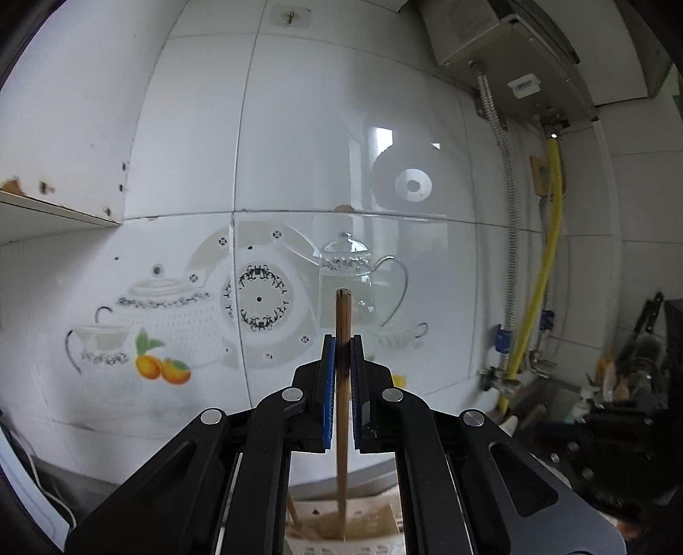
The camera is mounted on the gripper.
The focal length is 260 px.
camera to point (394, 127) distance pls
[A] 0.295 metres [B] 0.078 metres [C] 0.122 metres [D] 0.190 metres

A

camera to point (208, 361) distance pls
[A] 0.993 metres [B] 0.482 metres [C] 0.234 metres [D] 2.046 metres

C

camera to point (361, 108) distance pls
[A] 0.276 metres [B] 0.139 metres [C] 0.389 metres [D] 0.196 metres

A

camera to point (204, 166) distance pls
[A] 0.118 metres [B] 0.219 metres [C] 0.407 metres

B

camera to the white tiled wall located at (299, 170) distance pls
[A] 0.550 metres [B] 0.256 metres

B

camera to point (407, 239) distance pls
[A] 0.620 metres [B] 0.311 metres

B

